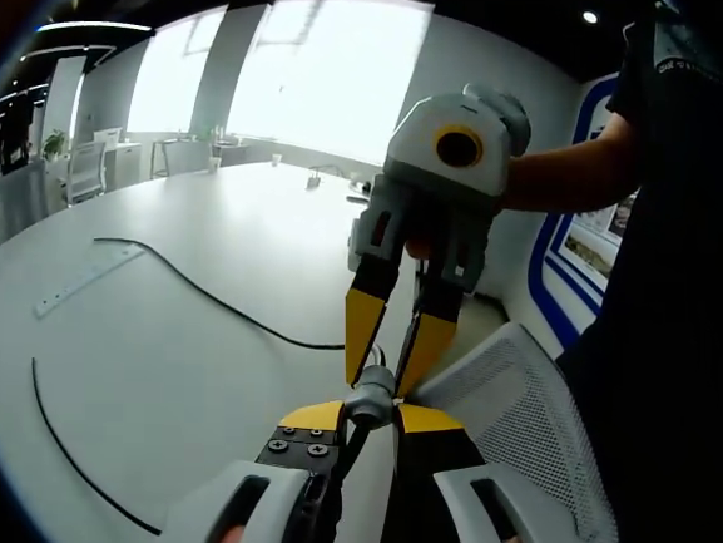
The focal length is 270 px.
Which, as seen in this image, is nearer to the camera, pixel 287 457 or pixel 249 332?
pixel 287 457

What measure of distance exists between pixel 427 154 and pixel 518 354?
22.8cm

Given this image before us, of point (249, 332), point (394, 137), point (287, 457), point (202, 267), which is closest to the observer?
point (287, 457)

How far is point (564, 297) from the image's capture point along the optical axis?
1.423m

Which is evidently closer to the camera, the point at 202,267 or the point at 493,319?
the point at 202,267

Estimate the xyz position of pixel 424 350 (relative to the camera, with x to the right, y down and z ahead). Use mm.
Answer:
(33, 41, 131)

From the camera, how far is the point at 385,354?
38.6 centimetres

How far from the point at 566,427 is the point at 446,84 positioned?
255.5 centimetres

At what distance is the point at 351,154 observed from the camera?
7.855ft

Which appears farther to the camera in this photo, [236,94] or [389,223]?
[236,94]

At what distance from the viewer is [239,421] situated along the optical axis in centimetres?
22.7

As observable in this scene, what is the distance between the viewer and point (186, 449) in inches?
6.84

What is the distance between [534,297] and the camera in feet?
5.947

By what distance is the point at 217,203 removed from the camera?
784 mm

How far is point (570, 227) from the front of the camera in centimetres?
144.0

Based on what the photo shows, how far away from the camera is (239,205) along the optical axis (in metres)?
0.826

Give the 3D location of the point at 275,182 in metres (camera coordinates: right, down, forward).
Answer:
(-0.441, -0.457, 1.253)

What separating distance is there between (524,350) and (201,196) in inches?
40.48

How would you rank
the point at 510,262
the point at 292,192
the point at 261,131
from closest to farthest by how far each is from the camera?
the point at 292,192 → the point at 510,262 → the point at 261,131

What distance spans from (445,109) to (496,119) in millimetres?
31

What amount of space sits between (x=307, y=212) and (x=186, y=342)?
0.698 meters

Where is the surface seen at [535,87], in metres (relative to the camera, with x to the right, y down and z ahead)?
(1.544, -1.704, 1.567)

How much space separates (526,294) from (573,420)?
85.75 inches
